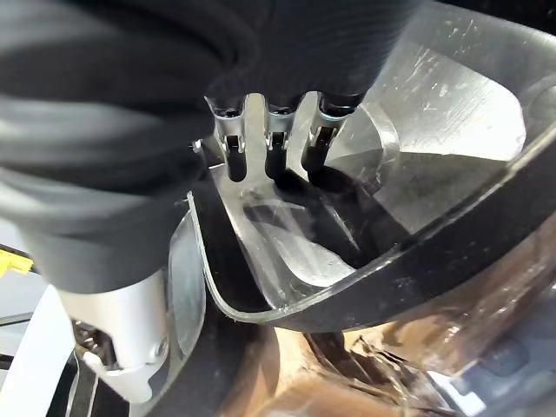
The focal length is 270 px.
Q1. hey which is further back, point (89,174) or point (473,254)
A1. point (473,254)

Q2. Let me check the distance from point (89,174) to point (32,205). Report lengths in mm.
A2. 11

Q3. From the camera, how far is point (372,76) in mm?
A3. 73

